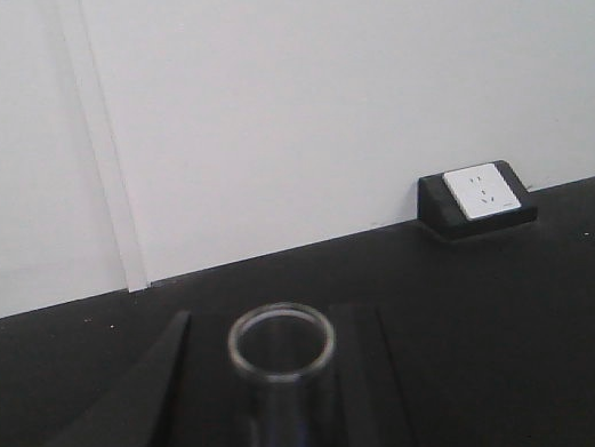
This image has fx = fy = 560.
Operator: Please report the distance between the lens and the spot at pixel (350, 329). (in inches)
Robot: 4.3
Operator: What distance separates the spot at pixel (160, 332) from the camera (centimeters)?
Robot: 67.1
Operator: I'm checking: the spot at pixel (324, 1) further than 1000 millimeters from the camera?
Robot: no
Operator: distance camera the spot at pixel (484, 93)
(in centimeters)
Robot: 83.0
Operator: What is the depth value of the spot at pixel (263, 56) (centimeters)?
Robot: 70.6
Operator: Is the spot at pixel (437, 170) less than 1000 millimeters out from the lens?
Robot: yes
